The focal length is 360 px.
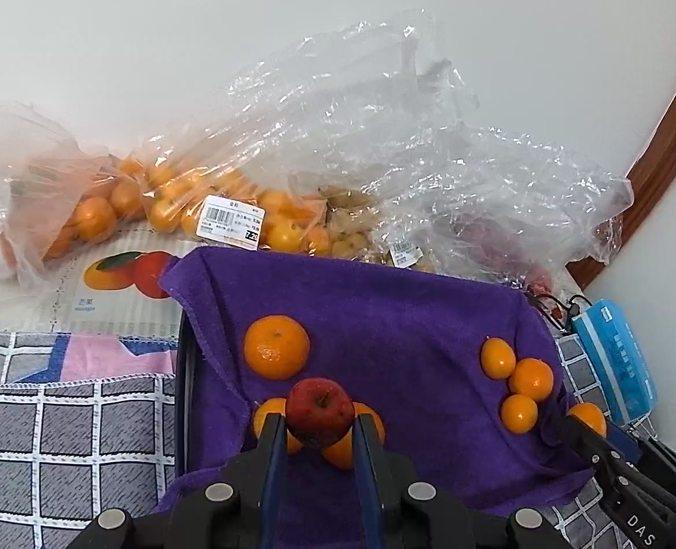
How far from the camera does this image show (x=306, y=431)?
0.109m

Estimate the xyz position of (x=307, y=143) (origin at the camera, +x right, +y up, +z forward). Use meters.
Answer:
(-0.024, 0.113, 0.291)

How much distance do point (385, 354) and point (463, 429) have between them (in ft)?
0.280

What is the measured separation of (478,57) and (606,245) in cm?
31.6

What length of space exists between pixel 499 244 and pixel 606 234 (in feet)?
0.822

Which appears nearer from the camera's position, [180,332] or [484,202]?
[180,332]

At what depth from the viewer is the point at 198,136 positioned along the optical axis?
260 millimetres

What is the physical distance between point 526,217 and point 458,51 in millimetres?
191

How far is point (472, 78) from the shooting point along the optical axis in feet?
1.100

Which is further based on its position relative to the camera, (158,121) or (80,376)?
(158,121)

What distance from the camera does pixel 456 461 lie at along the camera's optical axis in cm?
22.1

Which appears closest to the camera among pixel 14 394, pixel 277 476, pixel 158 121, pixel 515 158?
pixel 277 476

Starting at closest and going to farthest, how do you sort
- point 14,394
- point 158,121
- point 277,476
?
point 277,476
point 14,394
point 158,121

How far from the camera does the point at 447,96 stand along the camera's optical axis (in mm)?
315

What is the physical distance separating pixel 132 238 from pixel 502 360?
1.107ft

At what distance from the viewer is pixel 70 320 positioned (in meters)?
0.198

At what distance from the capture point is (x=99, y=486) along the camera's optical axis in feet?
0.441

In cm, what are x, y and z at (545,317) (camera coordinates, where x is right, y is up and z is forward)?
(25.5, -4.3, 38.1)

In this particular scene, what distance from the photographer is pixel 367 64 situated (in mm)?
239

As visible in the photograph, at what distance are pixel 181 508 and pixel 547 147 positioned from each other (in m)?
0.325

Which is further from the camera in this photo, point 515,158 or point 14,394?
point 515,158

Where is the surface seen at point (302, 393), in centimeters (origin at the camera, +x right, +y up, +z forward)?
(-1.2, -4.0, 11.4)

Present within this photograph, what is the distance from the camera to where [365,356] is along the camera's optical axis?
260 mm
